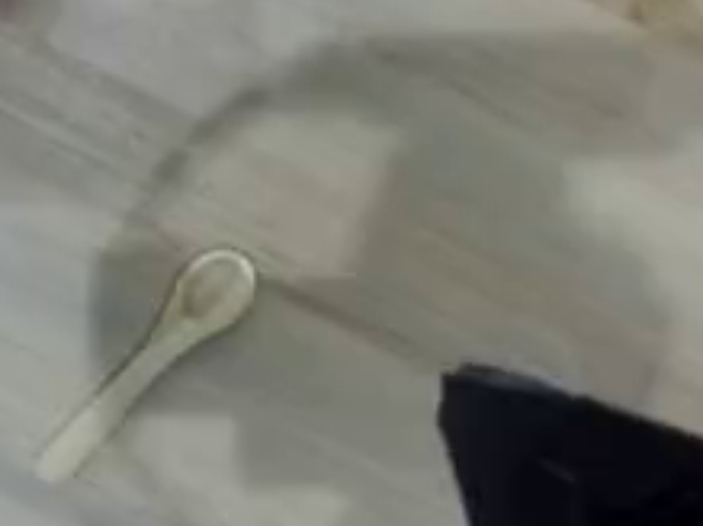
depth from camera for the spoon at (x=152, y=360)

42.0 cm

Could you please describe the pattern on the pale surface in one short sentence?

It has a streaky, wood-like grain running diagonally.

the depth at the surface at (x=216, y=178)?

41.4 cm

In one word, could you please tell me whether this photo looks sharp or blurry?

Blurry

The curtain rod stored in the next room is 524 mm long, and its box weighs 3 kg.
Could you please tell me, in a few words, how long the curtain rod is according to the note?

524 mm long

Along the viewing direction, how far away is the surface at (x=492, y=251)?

42.4 cm

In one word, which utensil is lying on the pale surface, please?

Spoon

